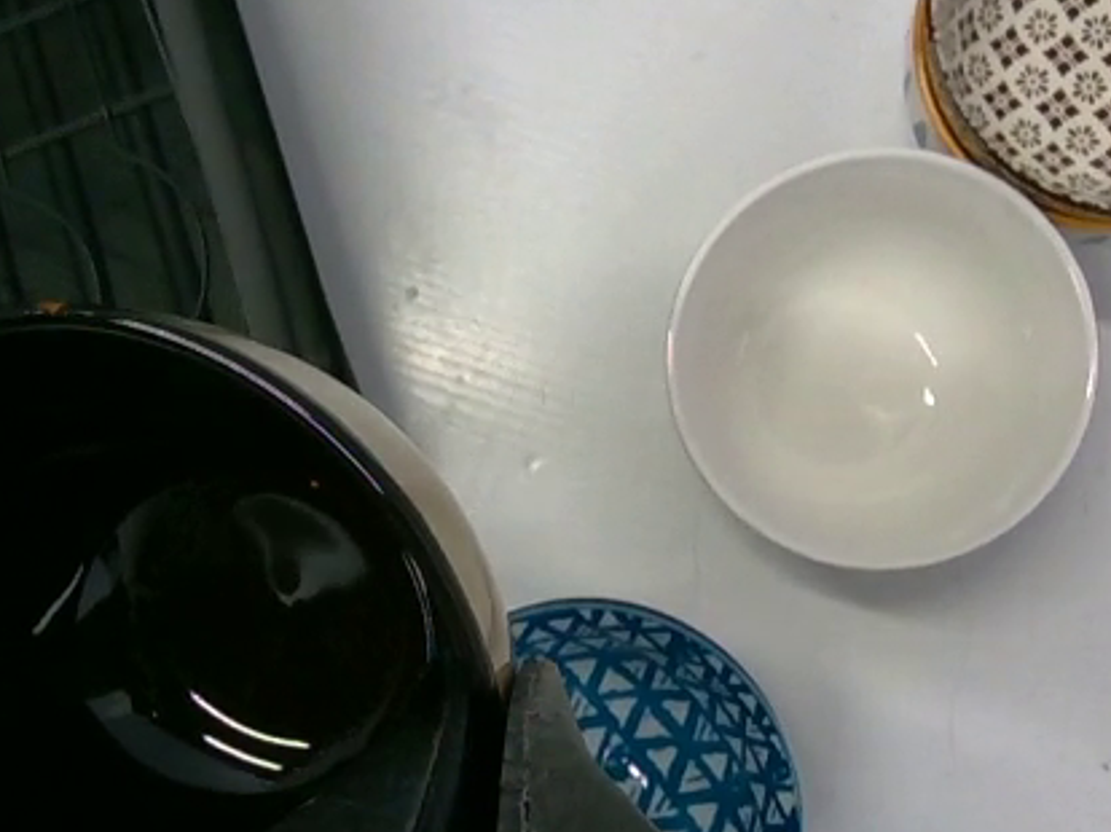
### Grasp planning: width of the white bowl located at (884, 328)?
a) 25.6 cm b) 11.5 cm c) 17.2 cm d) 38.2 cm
b

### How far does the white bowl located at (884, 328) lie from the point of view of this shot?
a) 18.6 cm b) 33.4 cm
b

